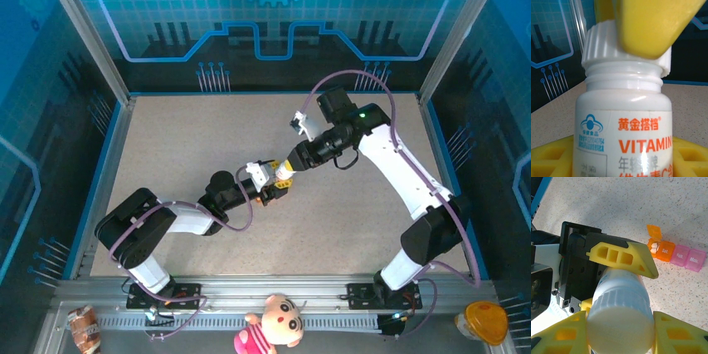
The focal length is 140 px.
* **distance from camera to the spot at (578, 226):** 15.3 centimetres
* **distance from camera to the cap at (621, 325):** 7.6 centimetres
* **distance from camera to the spot at (586, 258):** 13.4 centimetres
* **distance from camera to the spot at (631, 224):** 36.1 centimetres
